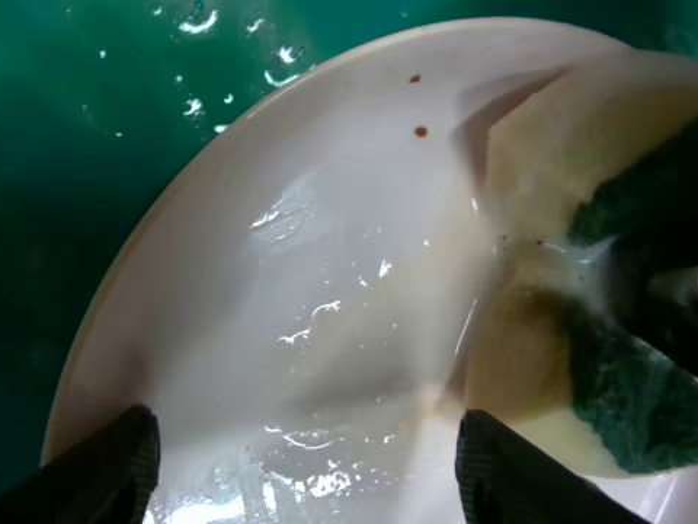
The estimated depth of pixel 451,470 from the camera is 12.0 centimetres.
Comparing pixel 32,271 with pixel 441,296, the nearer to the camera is pixel 32,271.
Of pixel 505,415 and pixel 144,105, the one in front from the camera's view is pixel 144,105.
